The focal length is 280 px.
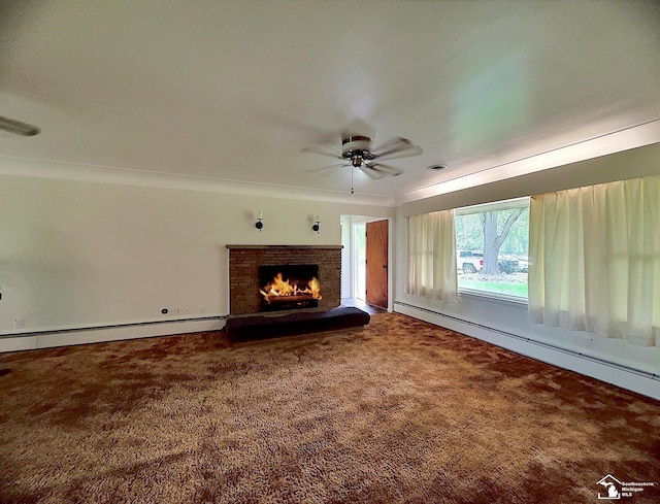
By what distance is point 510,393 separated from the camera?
106 inches

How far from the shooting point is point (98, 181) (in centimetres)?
407

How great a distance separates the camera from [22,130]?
243cm

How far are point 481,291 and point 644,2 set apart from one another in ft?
12.8

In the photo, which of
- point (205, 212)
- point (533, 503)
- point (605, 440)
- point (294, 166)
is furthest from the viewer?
point (205, 212)

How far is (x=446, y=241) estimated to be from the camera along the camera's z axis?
484 centimetres

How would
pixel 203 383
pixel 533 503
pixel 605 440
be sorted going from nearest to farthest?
1. pixel 533 503
2. pixel 605 440
3. pixel 203 383

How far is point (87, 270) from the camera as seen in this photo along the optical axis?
4.03 meters

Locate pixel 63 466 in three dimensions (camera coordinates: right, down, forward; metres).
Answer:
(-1.66, 1.34, 1.74)

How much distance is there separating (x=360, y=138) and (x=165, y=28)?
1.60 m

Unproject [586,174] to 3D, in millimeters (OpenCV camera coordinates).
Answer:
(2737, -826, 2982)

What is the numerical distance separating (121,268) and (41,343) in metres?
1.35

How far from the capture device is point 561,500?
5.04 feet

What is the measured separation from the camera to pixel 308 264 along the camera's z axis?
5449mm

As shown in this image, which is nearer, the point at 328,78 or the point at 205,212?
the point at 328,78

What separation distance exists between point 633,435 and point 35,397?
16.3 ft

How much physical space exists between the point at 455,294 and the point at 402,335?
1.15 meters

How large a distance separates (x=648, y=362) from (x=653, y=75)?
8.29 ft

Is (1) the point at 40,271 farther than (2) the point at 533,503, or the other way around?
(1) the point at 40,271

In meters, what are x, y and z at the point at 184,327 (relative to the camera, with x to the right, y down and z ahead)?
(-2.38, 1.23, 4.56)

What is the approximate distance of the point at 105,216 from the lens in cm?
412

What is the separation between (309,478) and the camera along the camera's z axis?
1662mm

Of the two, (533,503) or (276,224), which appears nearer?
(533,503)
